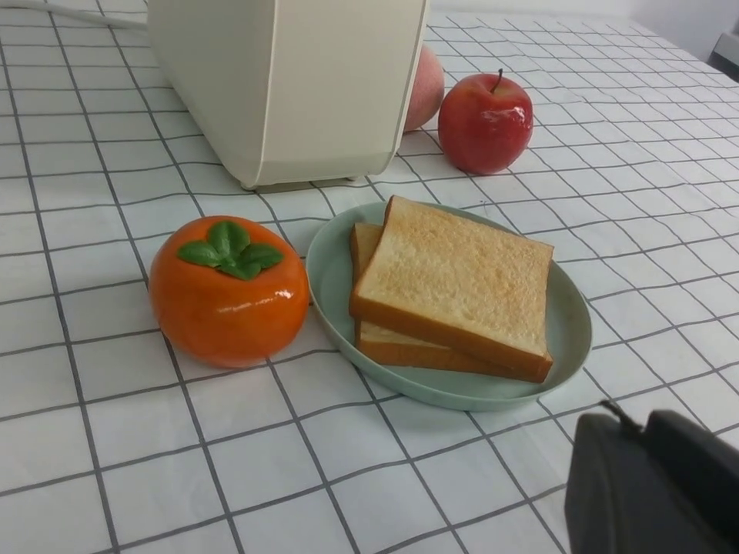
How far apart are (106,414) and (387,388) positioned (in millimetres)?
145

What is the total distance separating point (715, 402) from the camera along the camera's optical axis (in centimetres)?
43.9

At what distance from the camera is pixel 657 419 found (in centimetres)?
11.0

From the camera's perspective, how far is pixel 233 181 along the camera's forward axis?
1.634 ft

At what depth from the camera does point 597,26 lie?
3.458ft

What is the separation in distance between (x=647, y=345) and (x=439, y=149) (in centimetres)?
24.6

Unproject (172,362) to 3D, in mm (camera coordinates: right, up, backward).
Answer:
(-102, -44, -359)

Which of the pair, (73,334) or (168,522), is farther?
(73,334)

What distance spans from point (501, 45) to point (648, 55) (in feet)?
0.871

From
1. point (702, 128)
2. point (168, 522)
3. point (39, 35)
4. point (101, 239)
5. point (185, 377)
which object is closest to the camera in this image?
point (168, 522)

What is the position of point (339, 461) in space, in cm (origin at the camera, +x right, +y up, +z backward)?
(-1.4, -9.0, -33.8)

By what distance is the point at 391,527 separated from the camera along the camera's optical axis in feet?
1.040

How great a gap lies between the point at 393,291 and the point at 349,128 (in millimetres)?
141

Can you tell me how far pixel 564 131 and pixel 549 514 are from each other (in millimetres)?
468

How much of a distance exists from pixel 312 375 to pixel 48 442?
133mm

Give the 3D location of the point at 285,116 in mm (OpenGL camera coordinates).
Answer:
(-53, 102, -441)

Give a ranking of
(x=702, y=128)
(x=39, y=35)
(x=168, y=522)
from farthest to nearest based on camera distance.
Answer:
1. (x=702, y=128)
2. (x=39, y=35)
3. (x=168, y=522)

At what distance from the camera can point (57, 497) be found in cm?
29.0

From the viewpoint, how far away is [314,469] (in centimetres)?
33.1

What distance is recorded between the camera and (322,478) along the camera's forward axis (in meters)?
0.328

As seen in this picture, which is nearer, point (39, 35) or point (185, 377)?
point (185, 377)

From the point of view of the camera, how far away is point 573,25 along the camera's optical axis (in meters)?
1.031

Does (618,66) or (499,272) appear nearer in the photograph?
(499,272)
